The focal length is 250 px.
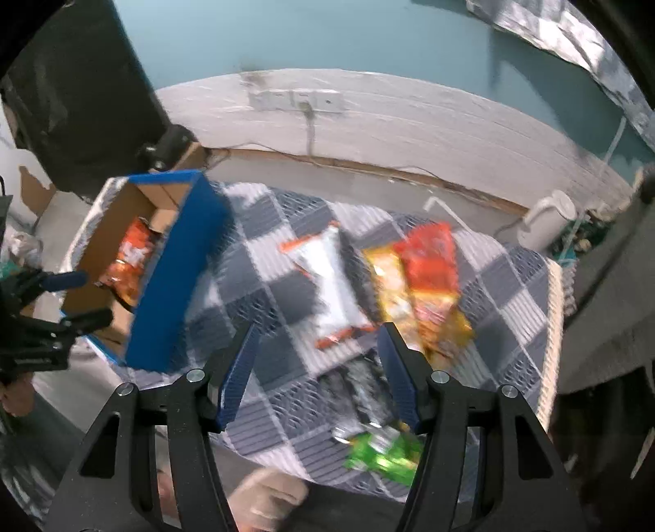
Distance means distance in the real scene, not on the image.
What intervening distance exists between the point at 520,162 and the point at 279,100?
0.871 meters

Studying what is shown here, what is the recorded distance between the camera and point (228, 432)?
27.0 centimetres

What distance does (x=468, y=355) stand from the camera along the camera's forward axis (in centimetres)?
30.6

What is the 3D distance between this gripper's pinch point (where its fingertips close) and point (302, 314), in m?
0.231

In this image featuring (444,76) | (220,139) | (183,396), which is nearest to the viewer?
(183,396)

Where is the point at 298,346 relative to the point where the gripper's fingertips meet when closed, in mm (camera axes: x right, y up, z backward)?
(-27, -77, -209)

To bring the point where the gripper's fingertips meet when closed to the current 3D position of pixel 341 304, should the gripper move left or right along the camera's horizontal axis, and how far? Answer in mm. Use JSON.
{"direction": "right", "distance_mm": 29}

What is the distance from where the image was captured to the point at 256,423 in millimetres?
281

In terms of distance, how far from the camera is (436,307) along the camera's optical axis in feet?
0.889

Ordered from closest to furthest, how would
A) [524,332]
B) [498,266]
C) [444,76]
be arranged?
[524,332] < [498,266] < [444,76]

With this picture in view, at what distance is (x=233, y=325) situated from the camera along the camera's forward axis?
34.4cm

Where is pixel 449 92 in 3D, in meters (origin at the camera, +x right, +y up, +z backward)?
(0.380, 0.495, -0.523)

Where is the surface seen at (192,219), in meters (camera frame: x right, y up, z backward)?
(-0.189, 0.070, -0.346)

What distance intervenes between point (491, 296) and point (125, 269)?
60.5 cm

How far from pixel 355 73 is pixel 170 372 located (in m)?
0.849

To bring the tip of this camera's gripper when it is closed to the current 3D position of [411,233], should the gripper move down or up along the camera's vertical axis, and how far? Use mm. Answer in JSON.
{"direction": "up", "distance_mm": 83}

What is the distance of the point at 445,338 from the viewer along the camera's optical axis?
26.3 centimetres

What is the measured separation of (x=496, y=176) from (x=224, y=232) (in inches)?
35.39

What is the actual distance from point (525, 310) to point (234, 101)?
1.082m

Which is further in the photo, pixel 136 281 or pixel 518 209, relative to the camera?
pixel 518 209

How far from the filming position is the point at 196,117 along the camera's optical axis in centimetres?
89.8

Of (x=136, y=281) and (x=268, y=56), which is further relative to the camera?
(x=268, y=56)

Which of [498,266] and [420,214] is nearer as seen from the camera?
[498,266]

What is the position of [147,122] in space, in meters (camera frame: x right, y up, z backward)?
(-0.776, 0.651, -0.826)

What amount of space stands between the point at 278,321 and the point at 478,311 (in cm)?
30.6

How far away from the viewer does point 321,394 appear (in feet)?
1.007

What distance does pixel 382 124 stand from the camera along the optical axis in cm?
72.4
